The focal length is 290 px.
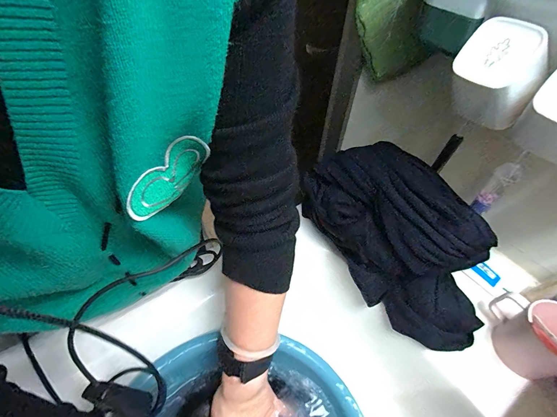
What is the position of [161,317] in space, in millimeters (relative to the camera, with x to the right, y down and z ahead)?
(-174, 161, 427)

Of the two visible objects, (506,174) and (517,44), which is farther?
(506,174)

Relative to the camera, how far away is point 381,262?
379 mm

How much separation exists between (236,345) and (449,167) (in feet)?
1.41

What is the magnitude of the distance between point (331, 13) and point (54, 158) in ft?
2.01

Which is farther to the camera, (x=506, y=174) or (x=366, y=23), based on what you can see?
(x=366, y=23)

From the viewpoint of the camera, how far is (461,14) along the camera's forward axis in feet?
0.98

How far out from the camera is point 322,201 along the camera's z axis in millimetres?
430

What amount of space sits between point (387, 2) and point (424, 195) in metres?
0.34

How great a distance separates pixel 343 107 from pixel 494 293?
1.531 feet

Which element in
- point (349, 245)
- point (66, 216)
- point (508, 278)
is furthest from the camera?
point (508, 278)

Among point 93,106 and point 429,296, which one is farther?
point 429,296

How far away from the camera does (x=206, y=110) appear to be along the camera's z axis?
7.04 inches

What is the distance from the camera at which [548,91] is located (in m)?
0.24

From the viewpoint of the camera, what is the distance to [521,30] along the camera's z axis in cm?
25.4

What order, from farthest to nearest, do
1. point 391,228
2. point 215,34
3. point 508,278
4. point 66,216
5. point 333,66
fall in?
point 333,66
point 508,278
point 391,228
point 66,216
point 215,34

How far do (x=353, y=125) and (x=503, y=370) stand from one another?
1.825 feet

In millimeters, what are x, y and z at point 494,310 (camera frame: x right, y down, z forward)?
(300, 141, 400)

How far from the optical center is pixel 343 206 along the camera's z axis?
0.41 m

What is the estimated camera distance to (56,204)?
0.19 m

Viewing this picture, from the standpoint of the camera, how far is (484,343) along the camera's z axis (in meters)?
0.40

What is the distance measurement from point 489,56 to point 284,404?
0.46 meters

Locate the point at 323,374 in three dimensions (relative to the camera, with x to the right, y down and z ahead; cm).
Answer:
(6.2, 23.0, 39.8)
